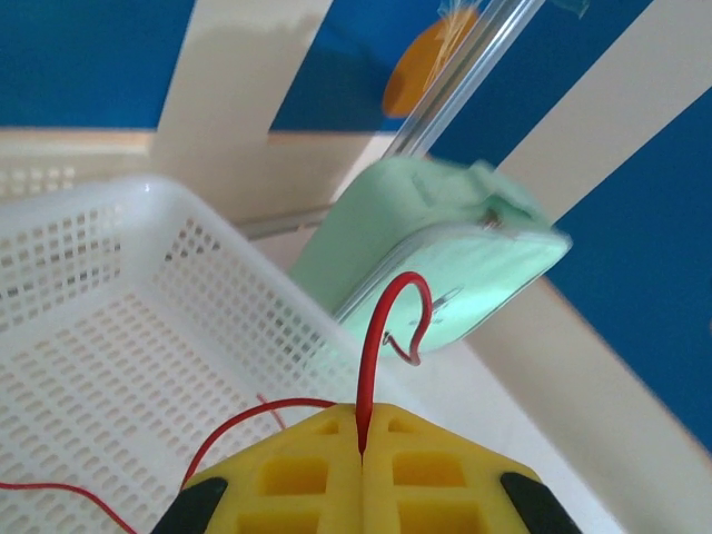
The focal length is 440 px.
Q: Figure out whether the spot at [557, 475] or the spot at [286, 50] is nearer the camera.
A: the spot at [286, 50]
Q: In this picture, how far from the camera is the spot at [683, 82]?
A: 47.7 centimetres
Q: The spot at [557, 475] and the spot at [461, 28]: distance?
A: 57.9 centimetres
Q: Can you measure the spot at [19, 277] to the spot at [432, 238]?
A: 29.3 centimetres
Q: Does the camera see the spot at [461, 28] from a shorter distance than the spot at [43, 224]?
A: no
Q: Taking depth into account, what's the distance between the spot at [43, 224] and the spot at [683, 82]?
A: 62.6 centimetres
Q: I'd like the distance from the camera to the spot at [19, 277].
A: 30.3 centimetres
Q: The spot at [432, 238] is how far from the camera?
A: 32.0 centimetres
